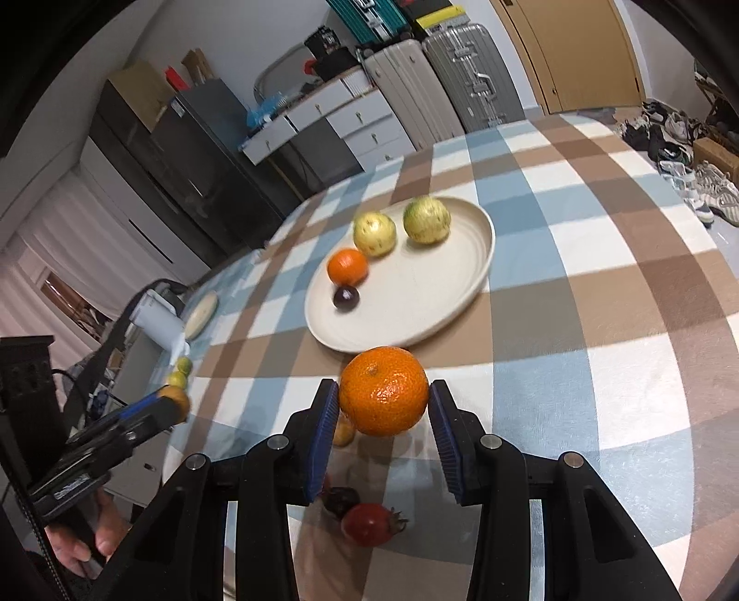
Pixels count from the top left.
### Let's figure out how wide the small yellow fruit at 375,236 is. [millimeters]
It measures about 48mm.

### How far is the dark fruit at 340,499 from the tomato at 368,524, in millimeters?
That's roughly 33mm.

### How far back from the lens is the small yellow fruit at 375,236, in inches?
Looks like 11.8in.

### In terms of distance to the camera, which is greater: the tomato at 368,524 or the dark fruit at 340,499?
The dark fruit is more distant.

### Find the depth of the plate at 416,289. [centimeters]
26.9cm or so.

